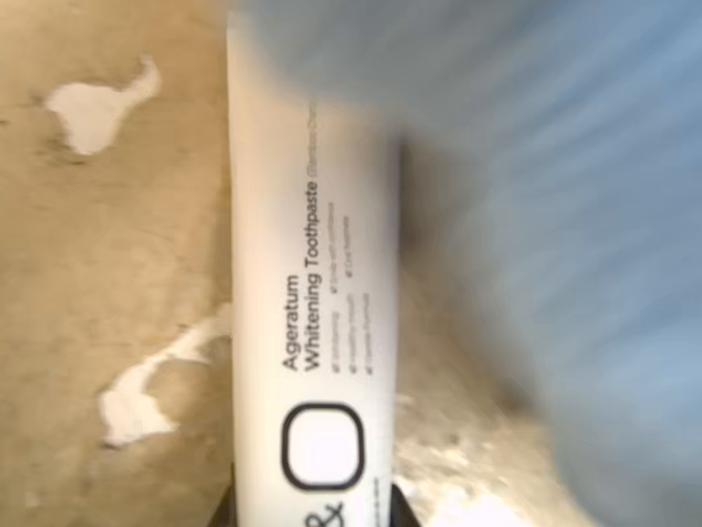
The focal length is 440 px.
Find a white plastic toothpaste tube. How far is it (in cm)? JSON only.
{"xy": [342, 443], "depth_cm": 7.7}
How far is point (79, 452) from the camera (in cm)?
10.2
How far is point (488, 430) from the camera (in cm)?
10.7
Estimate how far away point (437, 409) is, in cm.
10.8
